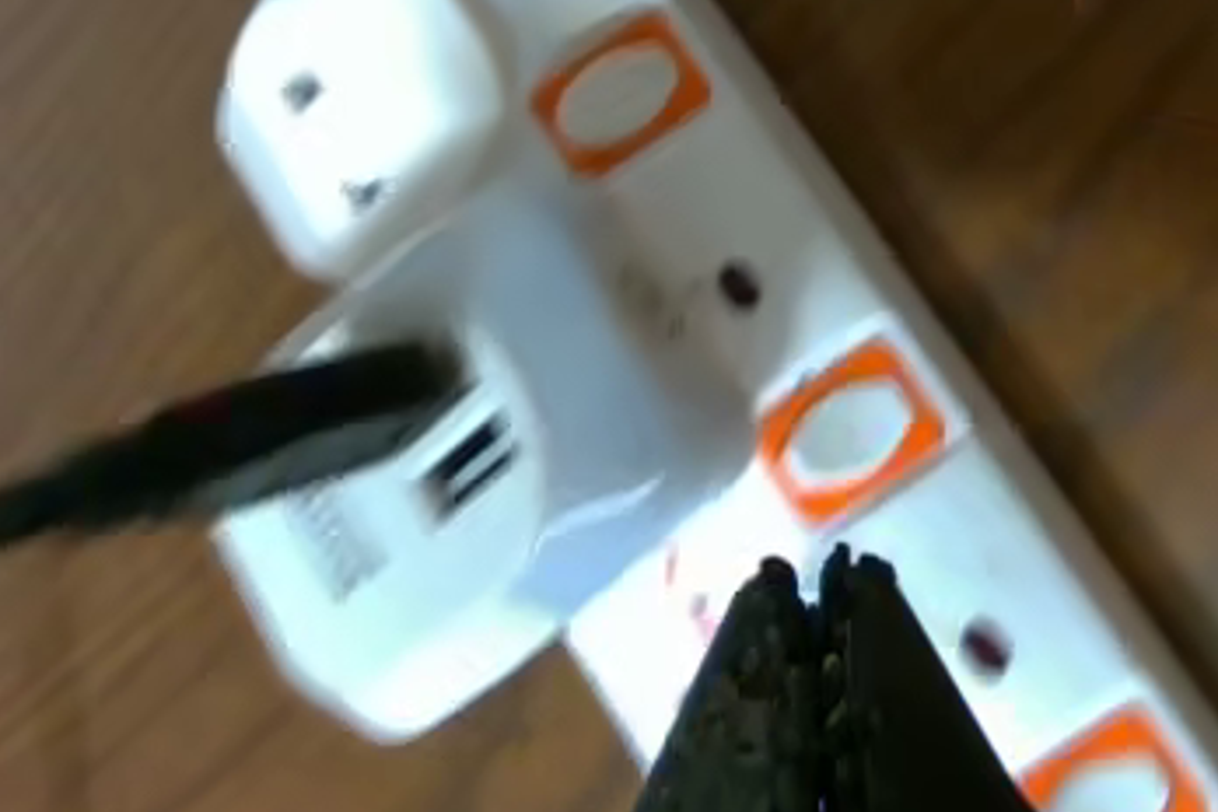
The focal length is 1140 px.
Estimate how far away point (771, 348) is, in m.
0.148
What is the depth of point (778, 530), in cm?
14.5
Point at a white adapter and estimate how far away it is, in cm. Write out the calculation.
Pixel: (523, 152)
Endpoints: (368, 731), (939, 327)
Apparent span = sqrt((939 - 368)^2 + (731 - 327)^2) = 699 px
Actual span ≈ 8.8 cm
Depth = focal length * actual span / apparent span = 1140 * 8.8 / 699 = 14.4 cm
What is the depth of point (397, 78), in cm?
16.1
